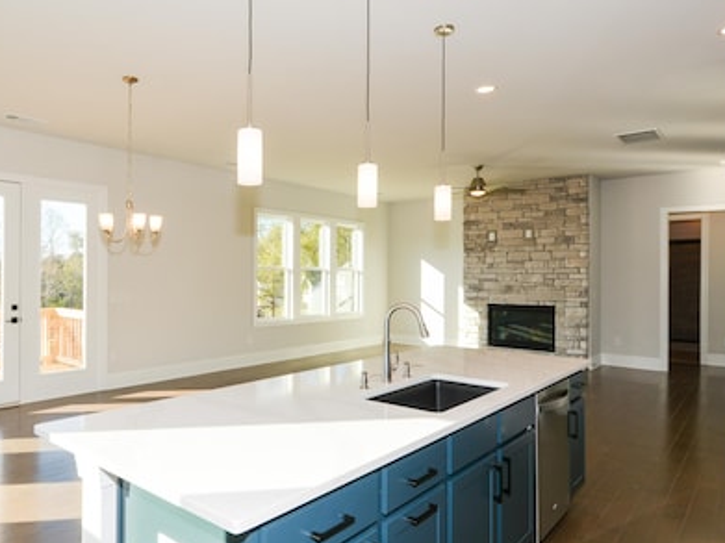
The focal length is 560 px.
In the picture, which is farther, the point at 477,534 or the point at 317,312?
the point at 317,312

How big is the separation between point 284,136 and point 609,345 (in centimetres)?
596

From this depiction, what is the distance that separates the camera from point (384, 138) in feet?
19.3

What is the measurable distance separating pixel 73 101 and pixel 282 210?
171 inches

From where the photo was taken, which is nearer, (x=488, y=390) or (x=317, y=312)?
(x=488, y=390)

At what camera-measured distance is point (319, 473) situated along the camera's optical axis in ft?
4.87

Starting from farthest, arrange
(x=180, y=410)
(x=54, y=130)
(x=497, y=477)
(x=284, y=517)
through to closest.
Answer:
(x=54, y=130) > (x=497, y=477) > (x=180, y=410) > (x=284, y=517)

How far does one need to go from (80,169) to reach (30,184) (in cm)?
59

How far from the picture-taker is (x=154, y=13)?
9.63 feet

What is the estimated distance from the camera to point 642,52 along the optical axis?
12.9 ft

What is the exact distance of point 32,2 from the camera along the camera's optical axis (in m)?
2.73

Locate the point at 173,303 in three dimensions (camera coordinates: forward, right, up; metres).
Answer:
(6.70, -2.39, -0.40)

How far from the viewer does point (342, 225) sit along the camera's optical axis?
9.85 metres

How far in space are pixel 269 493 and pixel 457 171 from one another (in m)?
7.07

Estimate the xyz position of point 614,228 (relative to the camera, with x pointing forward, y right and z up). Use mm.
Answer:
(8855, 3590, 618)

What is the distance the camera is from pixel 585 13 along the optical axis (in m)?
3.31

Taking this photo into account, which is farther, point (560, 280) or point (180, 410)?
point (560, 280)

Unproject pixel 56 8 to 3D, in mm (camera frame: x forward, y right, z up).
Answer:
(2804, -1663, 1437)

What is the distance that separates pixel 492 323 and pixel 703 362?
3.00 m

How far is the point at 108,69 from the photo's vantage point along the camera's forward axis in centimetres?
367

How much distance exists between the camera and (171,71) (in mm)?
3768

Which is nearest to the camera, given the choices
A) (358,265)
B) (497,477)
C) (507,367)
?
(497,477)

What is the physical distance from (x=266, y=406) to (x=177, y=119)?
3604 mm
